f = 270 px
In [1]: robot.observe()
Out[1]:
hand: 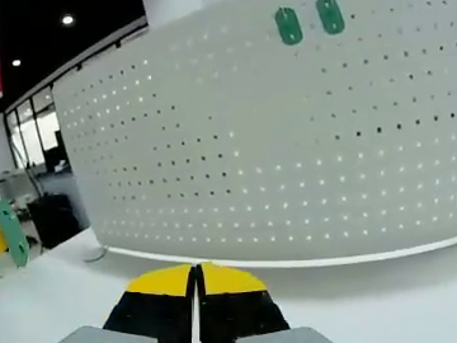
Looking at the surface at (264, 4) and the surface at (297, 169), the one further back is the surface at (297, 169).
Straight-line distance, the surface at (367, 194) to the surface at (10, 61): 555.4 cm.
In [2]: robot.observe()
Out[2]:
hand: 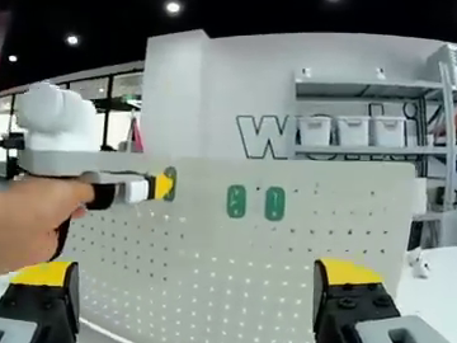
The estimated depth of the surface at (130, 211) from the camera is 40.6 cm.
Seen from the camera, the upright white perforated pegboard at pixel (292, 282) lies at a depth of 34.1 cm.
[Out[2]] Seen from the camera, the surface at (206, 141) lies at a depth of 290.3 cm.
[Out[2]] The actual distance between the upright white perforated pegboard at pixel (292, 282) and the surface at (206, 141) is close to 262.7 cm.
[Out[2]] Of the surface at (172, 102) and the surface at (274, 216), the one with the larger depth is the surface at (172, 102).
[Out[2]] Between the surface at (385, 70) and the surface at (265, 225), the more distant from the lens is the surface at (385, 70).
